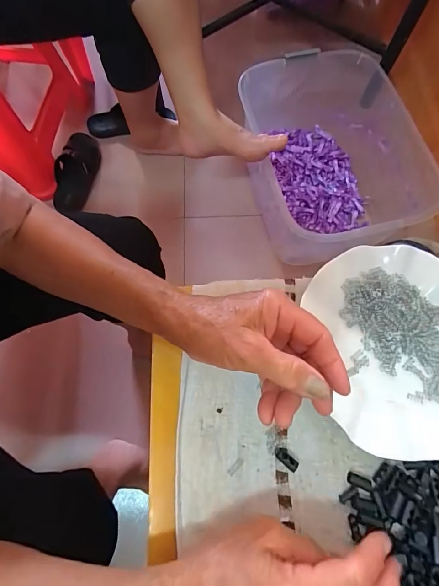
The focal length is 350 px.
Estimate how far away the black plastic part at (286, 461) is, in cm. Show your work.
Edges: (276, 447), (297, 469)
Physical size ~ 2.5 cm
Size in the image = sqrt((297 - 276)**2 + (469 - 447)**2) = 30 px
Distance from the camera = focal length * physical size / size in the image = 350 * 2.5 / 30 = 29.2 cm
